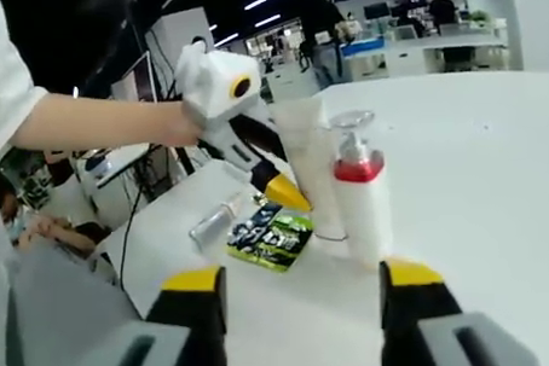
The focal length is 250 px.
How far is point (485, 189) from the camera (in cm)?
28.7
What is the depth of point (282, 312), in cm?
22.8
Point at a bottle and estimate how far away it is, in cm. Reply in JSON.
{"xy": [359, 175], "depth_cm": 19.9}
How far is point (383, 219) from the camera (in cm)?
22.0
